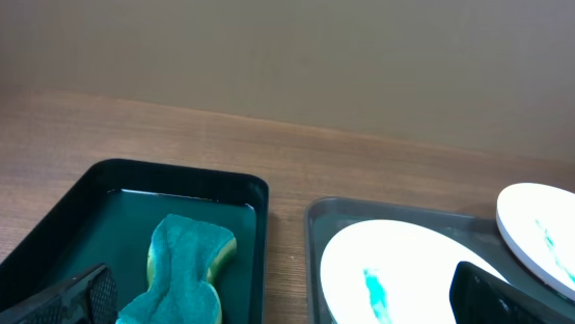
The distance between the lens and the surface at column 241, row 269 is 308 millimeters.
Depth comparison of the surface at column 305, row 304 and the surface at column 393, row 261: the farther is the surface at column 393, row 261.
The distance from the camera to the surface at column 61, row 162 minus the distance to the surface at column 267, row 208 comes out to 73 millimeters.
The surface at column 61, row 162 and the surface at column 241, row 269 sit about 271 millimeters from each other.
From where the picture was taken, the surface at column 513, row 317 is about 69 millimeters away.
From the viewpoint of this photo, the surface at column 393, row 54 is 548 millimeters away.
